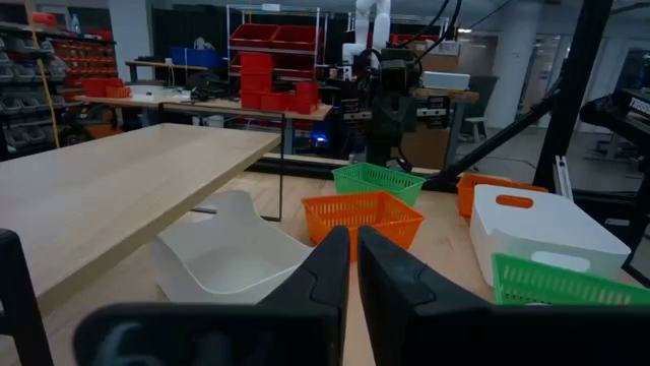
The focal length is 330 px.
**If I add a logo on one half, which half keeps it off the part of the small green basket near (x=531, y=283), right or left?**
Left.

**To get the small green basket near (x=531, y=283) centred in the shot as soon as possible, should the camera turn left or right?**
Right.

